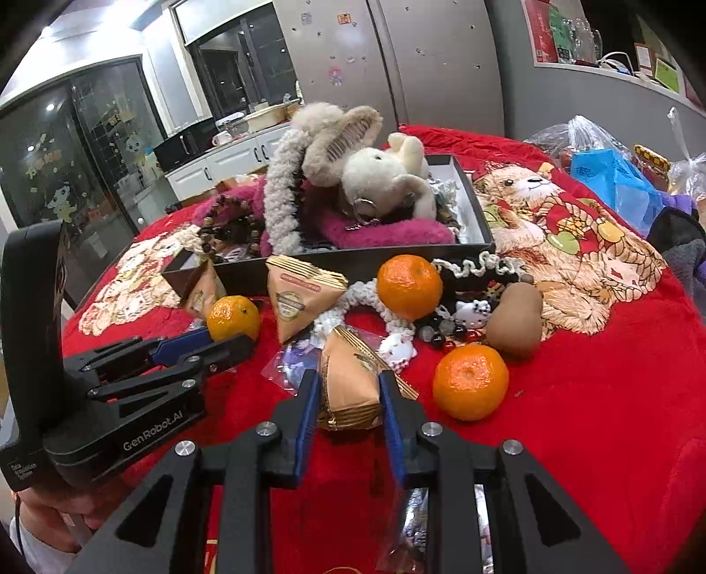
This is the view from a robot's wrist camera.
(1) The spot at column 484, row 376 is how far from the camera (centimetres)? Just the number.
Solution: 10.7
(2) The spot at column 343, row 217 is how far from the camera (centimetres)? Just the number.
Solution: 23.0
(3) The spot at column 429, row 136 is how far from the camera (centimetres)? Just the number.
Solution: 41.0
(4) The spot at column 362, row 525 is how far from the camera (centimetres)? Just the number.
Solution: 9.5
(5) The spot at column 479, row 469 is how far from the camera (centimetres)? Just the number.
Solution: 6.0
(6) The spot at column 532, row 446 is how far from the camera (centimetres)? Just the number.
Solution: 9.8
